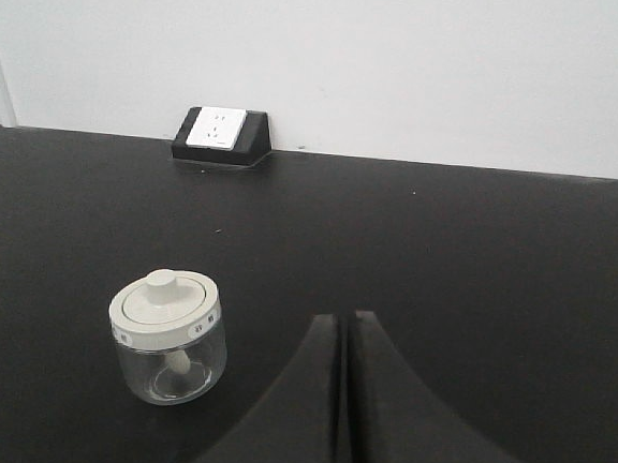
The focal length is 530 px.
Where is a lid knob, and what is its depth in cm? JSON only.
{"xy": [161, 282], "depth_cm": 40.0}
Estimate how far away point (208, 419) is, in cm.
41.3
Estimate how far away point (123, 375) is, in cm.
42.7
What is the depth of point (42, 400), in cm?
43.5
